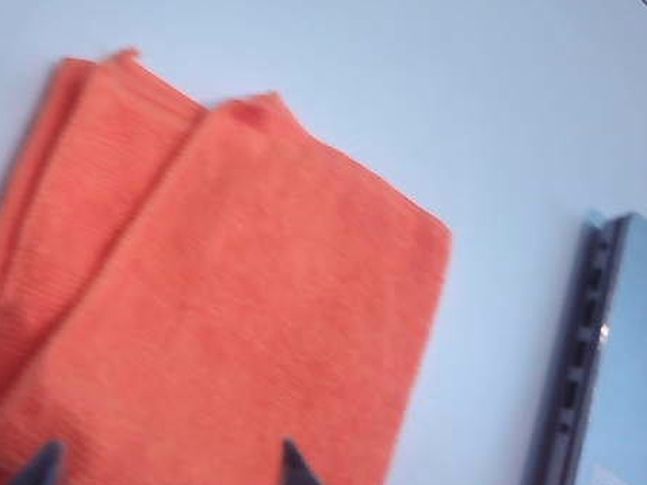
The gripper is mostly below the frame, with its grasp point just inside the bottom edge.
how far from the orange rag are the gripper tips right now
Around 129mm.
